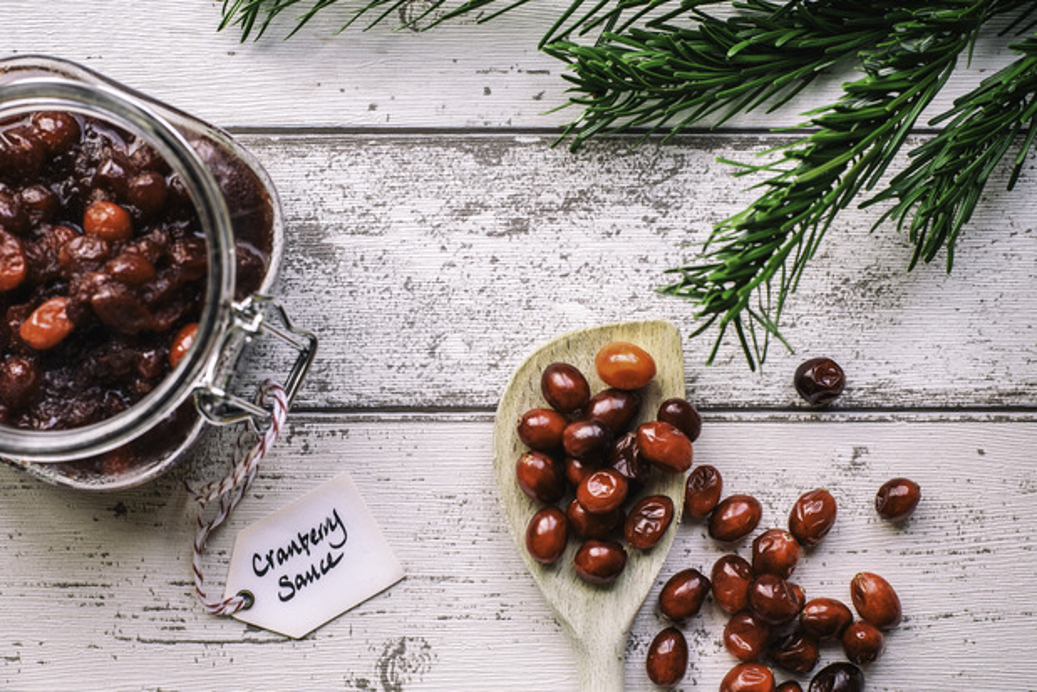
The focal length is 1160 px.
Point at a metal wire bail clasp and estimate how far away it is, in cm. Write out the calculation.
Position in the image: (233, 346)
Endpoints: (215, 423), (285, 312)
Apparent size = √((285 − 215)² + (423 − 312)²) = 131 px
Real size ≈ 3.3 cm
Distance from the camera = focal length × real size ÷ apparent size = 1160 × 3.3 ÷ 131 = 29.2 cm
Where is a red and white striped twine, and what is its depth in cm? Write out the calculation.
Position in the image: (233, 496)
Endpoints: (203, 607), (272, 382)
Apparent size = √((272 − 203)² + (607 − 382)²) = 235 px
Real size ≈ 6.6 cm
Distance from the camera = focal length × real size ÷ apparent size = 1160 × 6.6 ÷ 235 = 32.6 cm
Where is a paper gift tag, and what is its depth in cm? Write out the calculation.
Position in the image: (312, 560)
Endpoints: (235, 614), (376, 523)
Apparent size = √((376 − 235)² + (614 − 523)²) = 168 px
Real size ≈ 5.1 cm
Distance from the camera = focal length × real size ÷ apparent size = 1160 × 5.1 ÷ 168 = 35.2 cm
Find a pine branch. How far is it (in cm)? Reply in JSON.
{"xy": [724, 61], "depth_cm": 31.5}
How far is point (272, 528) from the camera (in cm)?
35.6
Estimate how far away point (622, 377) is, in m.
0.341
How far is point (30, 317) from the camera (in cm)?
27.8
